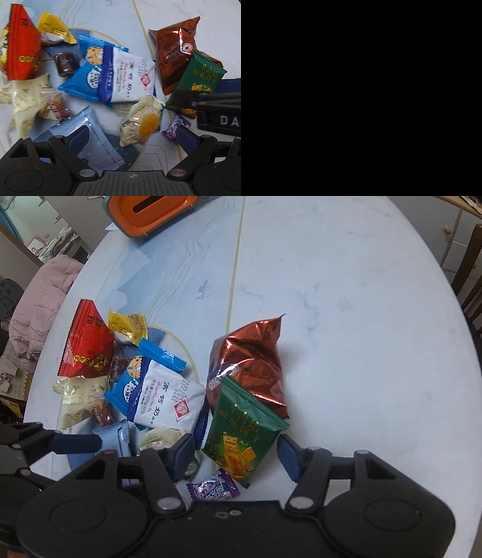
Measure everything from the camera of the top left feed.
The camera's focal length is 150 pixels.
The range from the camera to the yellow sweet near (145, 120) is 169 millimetres.
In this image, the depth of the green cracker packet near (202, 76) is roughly 161 millimetres.
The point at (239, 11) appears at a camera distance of 257 millimetres.
